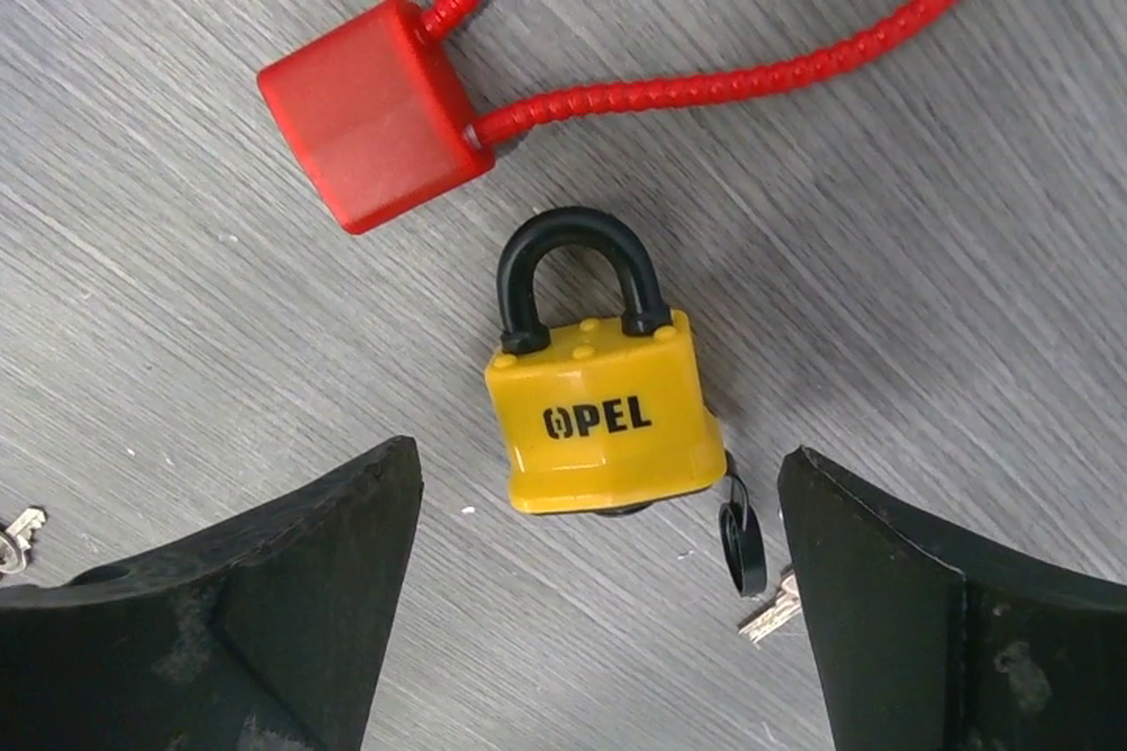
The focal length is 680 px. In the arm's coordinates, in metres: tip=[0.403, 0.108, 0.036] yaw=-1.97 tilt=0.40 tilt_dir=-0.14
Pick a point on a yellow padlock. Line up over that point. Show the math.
Yellow padlock: at (603, 410)
Going straight down, the gripper lands at: (599, 454)
Gap right in the image ~ 0.002 m
Gap up in the image ~ 0.014 m
Image right, in the arm's axes = (cos(yaw), sin(yaw)) = (cos(-1.97), sin(-1.97)) = (-0.389, -0.921)
Image up, in the arm's axes = (-sin(yaw), cos(yaw)) = (0.921, -0.389)
Move = gap right * image right + gap up * image up = 0.002 * (-0.389, -0.921) + 0.014 * (0.921, -0.389) = (0.012, -0.007) m
Target = tip + move = (0.403, 0.108) + (0.012, -0.007) = (0.415, 0.101) m
Length of the move = sqrt(0.012**2 + (-0.007)**2) = 0.014 m
Lined up before the move (within 0.02 m)? 0.014 < 0.02, so yes
